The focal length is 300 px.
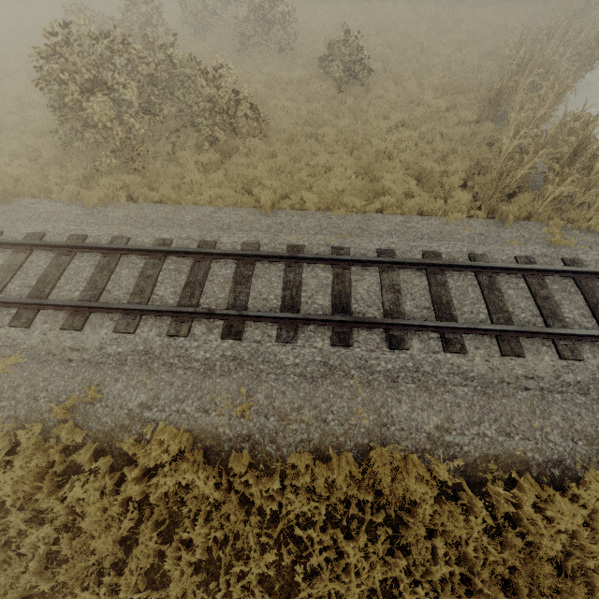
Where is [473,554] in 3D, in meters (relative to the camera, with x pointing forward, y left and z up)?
(4.23, -2.45, -3.60)

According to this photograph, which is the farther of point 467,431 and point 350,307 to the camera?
point 350,307

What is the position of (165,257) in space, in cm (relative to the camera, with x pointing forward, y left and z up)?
(673, 302, 94)

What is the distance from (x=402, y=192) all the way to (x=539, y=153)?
367cm

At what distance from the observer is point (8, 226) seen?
7.34 meters

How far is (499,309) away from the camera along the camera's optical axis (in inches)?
235

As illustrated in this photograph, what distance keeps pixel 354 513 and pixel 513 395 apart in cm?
337

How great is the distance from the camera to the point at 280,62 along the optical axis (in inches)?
550

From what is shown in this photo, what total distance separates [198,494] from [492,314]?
6147mm

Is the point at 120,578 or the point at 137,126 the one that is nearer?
the point at 120,578

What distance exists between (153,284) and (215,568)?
16.5ft

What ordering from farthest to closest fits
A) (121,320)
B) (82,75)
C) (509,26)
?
(509,26)
(82,75)
(121,320)

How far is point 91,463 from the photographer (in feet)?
16.4

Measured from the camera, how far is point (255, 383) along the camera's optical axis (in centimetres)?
534

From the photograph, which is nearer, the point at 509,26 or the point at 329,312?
the point at 329,312

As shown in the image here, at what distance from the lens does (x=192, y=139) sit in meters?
9.76

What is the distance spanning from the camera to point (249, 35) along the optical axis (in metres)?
13.8

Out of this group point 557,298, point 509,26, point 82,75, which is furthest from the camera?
point 509,26

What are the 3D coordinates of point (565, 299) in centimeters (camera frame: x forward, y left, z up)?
(617, -548, -1)

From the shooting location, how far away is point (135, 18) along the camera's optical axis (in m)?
11.6

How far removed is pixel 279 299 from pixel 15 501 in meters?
5.33

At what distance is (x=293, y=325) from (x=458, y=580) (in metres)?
4.38

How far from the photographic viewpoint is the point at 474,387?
530 cm
